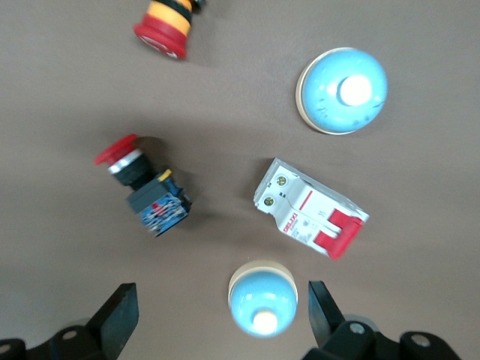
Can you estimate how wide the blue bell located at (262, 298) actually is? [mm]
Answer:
61 mm
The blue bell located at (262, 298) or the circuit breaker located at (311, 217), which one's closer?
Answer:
the circuit breaker
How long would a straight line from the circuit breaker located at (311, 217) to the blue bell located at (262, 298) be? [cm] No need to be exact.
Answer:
9 cm
